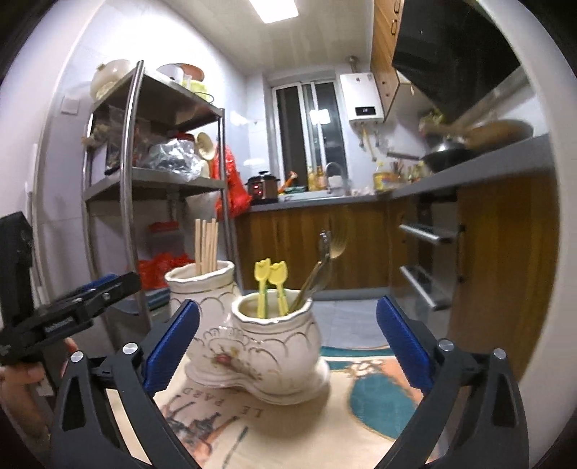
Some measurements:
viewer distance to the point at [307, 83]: 2.11 m
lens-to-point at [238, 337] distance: 0.19 m
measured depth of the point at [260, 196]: 1.81 m
